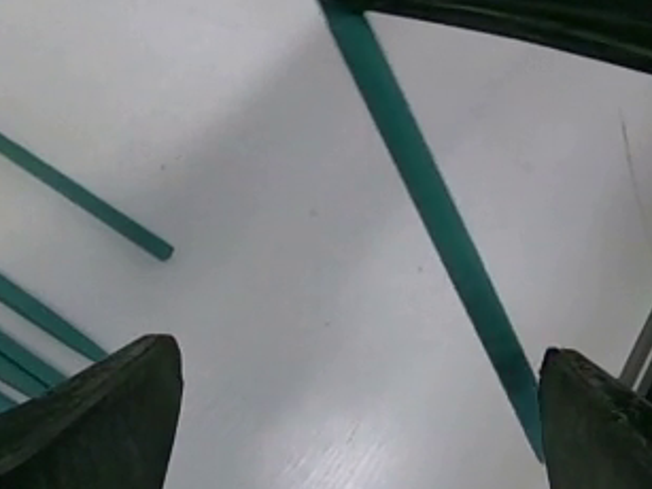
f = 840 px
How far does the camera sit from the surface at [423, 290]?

41.1cm.

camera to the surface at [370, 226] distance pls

40.5cm.

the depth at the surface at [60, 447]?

9.9cm.

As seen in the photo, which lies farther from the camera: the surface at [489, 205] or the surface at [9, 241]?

The surface at [489, 205].

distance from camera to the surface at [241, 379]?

35.6cm.

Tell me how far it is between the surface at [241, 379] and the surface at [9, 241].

10.7cm.

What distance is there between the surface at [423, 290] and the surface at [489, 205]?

6.7cm.

